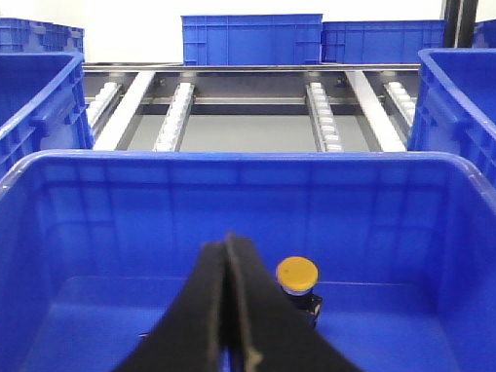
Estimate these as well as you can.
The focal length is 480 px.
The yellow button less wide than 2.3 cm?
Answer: No.
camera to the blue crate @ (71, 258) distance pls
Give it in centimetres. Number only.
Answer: 53.4
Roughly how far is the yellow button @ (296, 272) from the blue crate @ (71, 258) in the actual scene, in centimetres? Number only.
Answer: 25.2
